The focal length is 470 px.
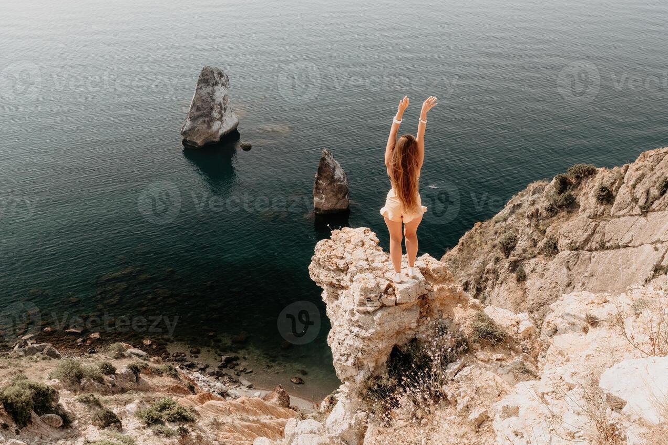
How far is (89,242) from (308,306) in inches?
1090

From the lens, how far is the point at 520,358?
1085 centimetres

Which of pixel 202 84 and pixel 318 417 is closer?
pixel 318 417

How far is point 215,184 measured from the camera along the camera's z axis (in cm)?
6814

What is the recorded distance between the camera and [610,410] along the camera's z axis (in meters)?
7.09

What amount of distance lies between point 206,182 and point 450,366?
62.6 metres

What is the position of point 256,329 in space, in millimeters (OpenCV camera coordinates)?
(-7017, 9737, 43030)

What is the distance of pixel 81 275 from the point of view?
49.1 metres

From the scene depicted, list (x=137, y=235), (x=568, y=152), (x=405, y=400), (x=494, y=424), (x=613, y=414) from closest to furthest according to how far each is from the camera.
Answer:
(x=613, y=414)
(x=494, y=424)
(x=405, y=400)
(x=137, y=235)
(x=568, y=152)

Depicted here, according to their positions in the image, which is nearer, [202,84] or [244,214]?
[244,214]

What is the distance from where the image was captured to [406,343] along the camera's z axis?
11.3 meters

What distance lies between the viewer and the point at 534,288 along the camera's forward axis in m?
31.4

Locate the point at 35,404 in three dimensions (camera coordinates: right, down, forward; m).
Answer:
(-13.77, 8.41, 21.90)

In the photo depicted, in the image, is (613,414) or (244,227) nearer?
(613,414)

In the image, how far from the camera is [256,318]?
1741 inches

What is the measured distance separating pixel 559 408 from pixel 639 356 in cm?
192

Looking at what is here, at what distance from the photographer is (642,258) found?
25.4 metres

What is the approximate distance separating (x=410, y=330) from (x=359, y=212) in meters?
48.1

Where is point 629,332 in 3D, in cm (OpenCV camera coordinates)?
(591, 220, 943)

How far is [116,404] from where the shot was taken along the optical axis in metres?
25.5

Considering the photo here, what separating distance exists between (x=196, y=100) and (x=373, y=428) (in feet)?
249

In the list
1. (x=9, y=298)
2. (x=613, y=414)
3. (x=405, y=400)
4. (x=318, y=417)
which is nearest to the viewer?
(x=613, y=414)

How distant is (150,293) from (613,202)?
4071 centimetres
